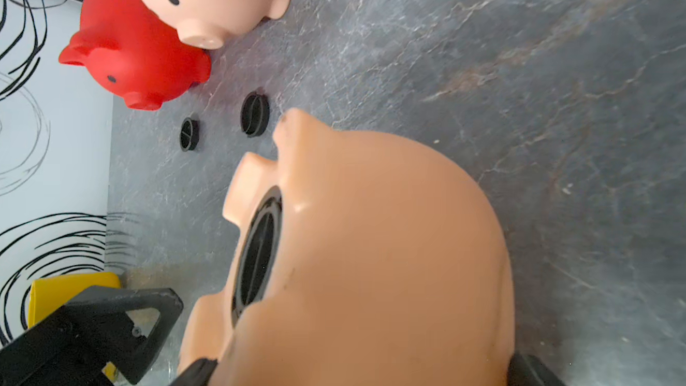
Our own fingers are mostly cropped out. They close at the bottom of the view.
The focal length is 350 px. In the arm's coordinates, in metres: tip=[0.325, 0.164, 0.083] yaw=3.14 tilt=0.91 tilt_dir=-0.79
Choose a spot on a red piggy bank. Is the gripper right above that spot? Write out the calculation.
Red piggy bank: at (128, 48)
Going straight down, the gripper lands at: (494, 321)
Error right in the image ≈ -0.282 m
Error up in the image ≈ 0.180 m
Image right, in the arm's axes = (cos(yaw), sin(yaw)) = (cos(3.14), sin(3.14)) = (-1.000, 0.002)
Image up, in the arm's axes = (-sin(yaw), cos(yaw)) = (-0.002, -1.000)
Move = error right · image right + error up · image up = -0.282 · (-1.000, 0.002) + 0.180 · (-0.002, -1.000) = (0.282, -0.181) m
Goal = tip + move = (0.325, 0.164) + (0.282, -0.181) = (0.607, -0.017) m
Distance to move = √(0.282² + (-0.181)²) = 0.335 m
Lined up (within 0.02 m)? 0.335 ≥ 0.02, so no
